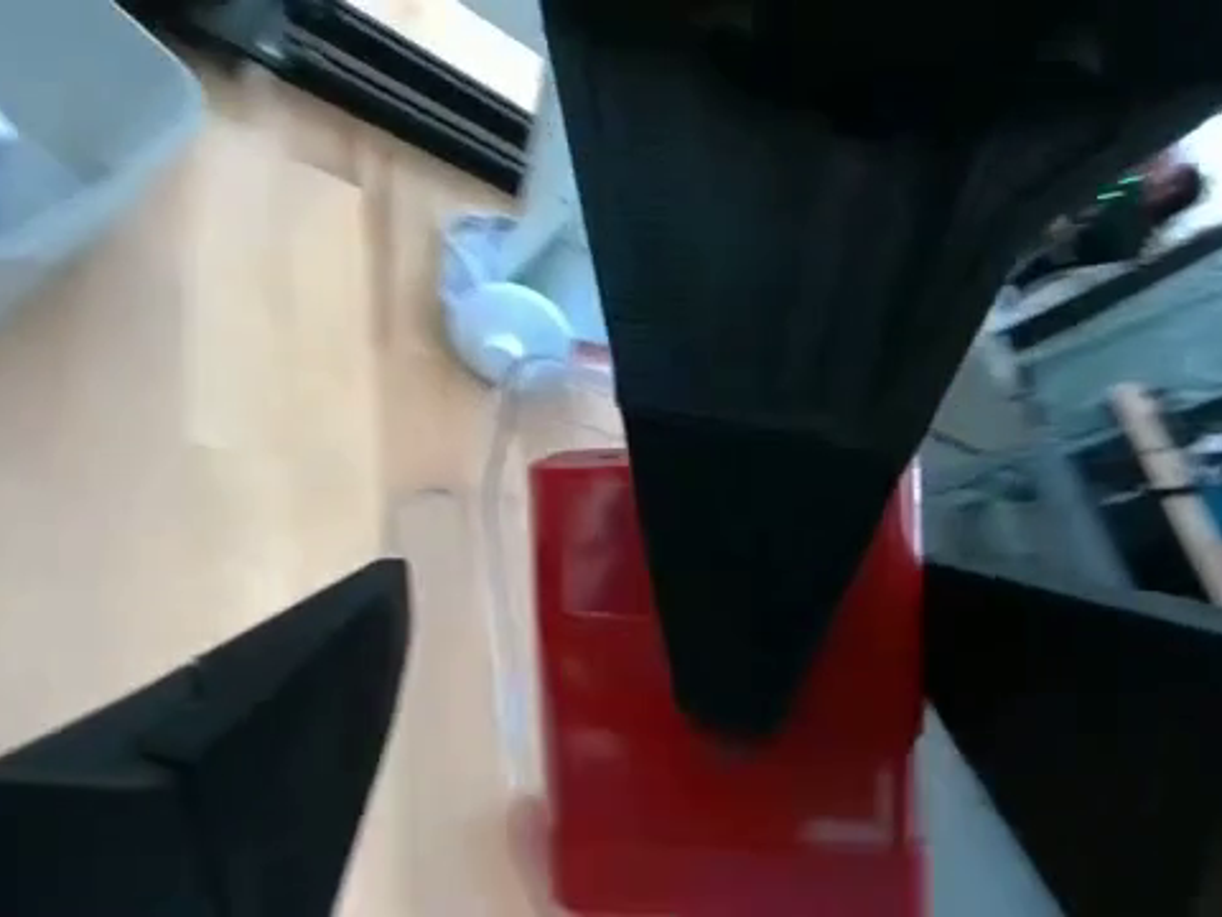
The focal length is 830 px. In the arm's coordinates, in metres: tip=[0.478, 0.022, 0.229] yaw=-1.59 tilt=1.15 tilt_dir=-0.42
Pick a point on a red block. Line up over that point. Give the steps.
Red block: pixel (589, 635)
Spot straight below the gripper: (108, 866)
Offset right in the image ≈ -0.012 m (measured in the arm's xy plane; from this camera angle, the point appears right of the landing spot)
Offset up in the image ≈ -0.008 m (measured in the arm's xy plane; from this camera angle, the point appears above the landing spot)
Image right, in the arm's axes = (cos(yaw), sin(yaw)) = (cos(-1.59), sin(-1.59)) = (-0.019, -1.000)
Image up, in the arm's axes = (-sin(yaw), cos(yaw)) = (1.000, -0.019)
Move = offset right × image right + offset up × image up = -0.012 × (-0.019, -1.000) + (-0.008) × (1.000, -0.019) = (-0.008, 0.012) m
Goal = tip + move = (0.478, 0.022) + (-0.008, 0.012) = (0.470, 0.034) m
Length of the move = √((-0.008)² + 0.012²) = 0.014 m
Lined up to begin with (within 0.02 m)? 0.014 < 0.02, so yes
